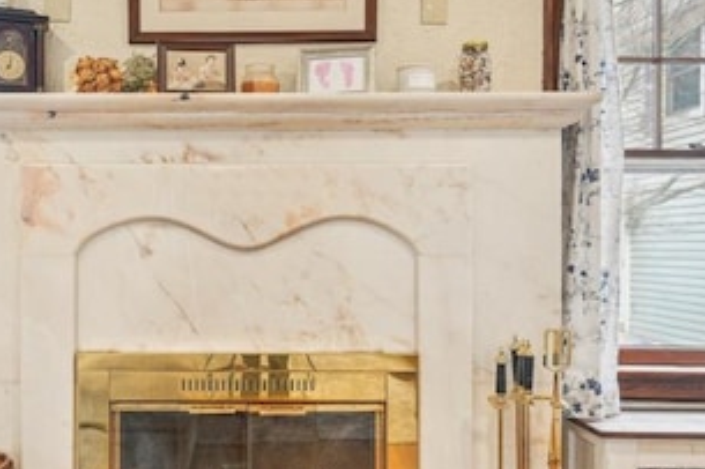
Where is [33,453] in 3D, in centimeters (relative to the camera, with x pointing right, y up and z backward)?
(-92, -64, -186)

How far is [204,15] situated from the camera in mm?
2207

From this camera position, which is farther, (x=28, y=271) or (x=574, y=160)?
(x=574, y=160)

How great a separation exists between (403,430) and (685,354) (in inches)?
43.3

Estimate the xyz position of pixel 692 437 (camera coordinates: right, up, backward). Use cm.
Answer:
(93, -57, -210)

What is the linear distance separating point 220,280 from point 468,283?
27.9 inches

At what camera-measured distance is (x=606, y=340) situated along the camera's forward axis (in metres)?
2.22

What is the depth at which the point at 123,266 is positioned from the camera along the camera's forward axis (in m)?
1.94

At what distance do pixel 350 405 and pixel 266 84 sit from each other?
975 mm

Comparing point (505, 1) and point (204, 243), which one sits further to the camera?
point (505, 1)

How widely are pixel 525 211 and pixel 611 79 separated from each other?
499mm

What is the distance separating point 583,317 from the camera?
7.34 ft

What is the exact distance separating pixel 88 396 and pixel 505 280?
1255 mm

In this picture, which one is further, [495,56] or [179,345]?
[495,56]

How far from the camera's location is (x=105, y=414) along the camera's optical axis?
1.91 m

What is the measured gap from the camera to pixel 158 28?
7.14 feet

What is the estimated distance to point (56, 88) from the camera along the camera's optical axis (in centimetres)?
215

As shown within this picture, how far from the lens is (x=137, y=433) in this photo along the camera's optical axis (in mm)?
1933

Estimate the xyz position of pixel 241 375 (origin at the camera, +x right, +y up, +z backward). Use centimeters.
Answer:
(-33, -41, -196)

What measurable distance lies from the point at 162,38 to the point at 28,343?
1045 millimetres

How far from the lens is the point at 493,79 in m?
2.36
